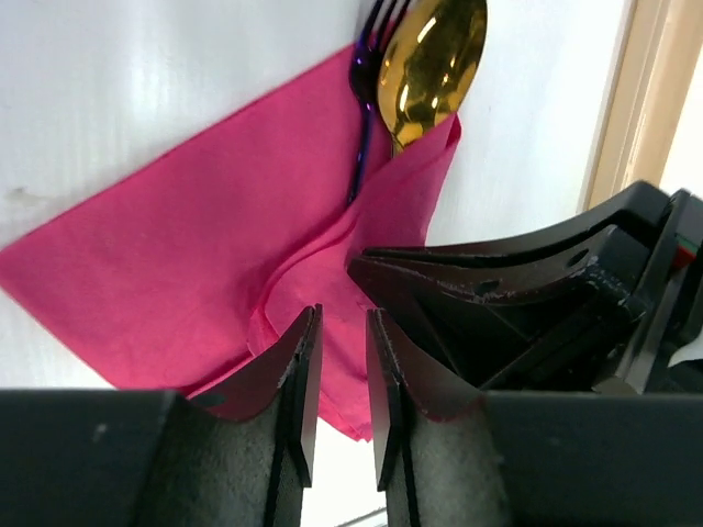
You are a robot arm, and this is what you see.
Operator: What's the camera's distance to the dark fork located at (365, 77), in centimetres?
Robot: 18.4 cm
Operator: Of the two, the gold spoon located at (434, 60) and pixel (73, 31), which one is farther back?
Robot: the gold spoon located at (434, 60)
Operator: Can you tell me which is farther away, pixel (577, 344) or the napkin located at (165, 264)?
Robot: the napkin located at (165, 264)
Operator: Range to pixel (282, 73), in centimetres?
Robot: 17.0 cm
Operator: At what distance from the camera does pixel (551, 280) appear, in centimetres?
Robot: 11.4 cm
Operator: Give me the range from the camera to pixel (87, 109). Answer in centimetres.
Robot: 14.3 cm
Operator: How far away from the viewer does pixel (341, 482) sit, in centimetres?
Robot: 27.3 cm
